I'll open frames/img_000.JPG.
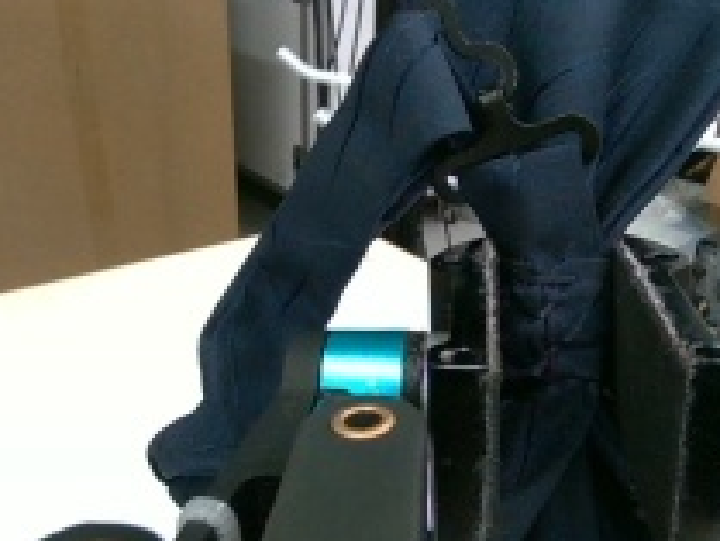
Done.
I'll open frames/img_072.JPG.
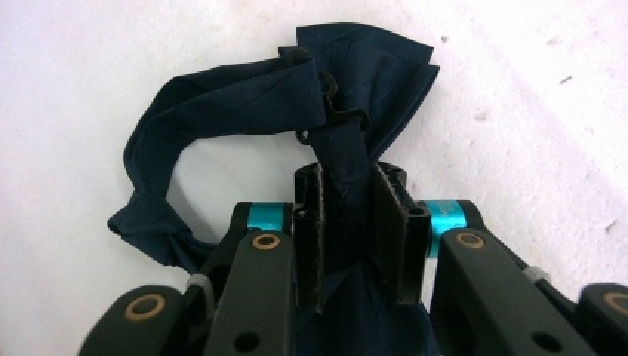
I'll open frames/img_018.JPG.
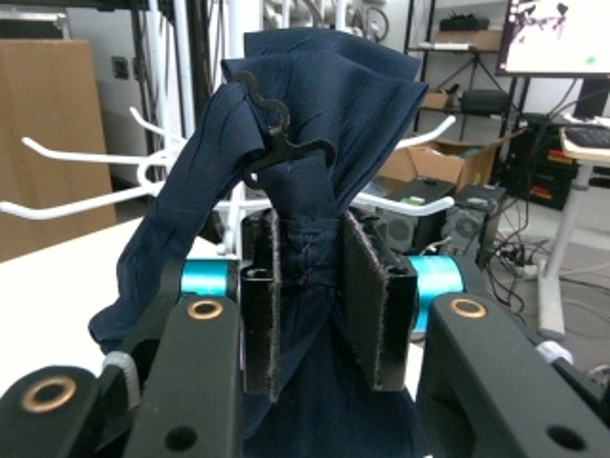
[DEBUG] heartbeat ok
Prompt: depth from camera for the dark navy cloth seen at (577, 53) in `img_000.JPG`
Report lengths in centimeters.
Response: about 10.5 cm

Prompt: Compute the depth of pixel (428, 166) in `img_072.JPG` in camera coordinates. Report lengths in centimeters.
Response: about 11.3 cm

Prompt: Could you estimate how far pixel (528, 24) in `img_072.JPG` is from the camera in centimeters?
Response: about 11.7 cm

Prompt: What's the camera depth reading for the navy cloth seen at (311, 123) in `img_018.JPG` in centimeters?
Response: about 11.1 cm

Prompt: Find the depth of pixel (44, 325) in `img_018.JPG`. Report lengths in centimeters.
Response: about 38.7 cm

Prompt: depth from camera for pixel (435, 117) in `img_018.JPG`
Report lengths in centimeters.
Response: about 318.0 cm

